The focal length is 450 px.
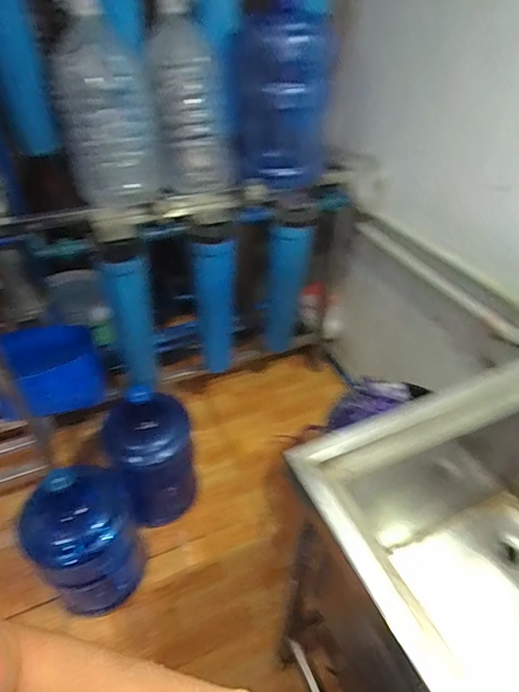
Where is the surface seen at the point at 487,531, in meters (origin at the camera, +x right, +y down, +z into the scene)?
(0.493, 0.401, 0.968)

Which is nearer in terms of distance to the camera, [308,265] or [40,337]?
[40,337]

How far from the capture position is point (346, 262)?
1.690 m

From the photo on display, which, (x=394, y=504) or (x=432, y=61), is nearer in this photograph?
(x=394, y=504)

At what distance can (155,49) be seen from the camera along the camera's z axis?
1082 millimetres

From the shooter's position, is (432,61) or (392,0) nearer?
(432,61)

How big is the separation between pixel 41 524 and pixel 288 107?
1.179 metres

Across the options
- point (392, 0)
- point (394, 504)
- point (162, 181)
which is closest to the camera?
point (394, 504)

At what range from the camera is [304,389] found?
78.00 inches

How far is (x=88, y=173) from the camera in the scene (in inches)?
43.76

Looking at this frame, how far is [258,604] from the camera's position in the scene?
1312mm

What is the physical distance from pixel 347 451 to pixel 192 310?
158.4cm

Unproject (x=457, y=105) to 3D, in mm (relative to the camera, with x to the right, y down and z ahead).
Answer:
(536, -652, 1216)

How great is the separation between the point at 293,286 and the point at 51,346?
3.130 ft

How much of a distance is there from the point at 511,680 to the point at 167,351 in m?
1.535

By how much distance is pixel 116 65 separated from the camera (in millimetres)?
1005

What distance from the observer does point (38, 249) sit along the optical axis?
110.9 centimetres

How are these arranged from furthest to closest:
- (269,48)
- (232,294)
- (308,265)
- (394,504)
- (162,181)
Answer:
(232,294) > (308,265) > (162,181) > (269,48) > (394,504)

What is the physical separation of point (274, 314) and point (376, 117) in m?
0.860

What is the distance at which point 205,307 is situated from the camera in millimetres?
2046

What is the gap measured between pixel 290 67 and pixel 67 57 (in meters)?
0.504

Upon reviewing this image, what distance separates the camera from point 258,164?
123.5 centimetres

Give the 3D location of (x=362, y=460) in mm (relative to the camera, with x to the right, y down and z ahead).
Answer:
(141, 157, 616)
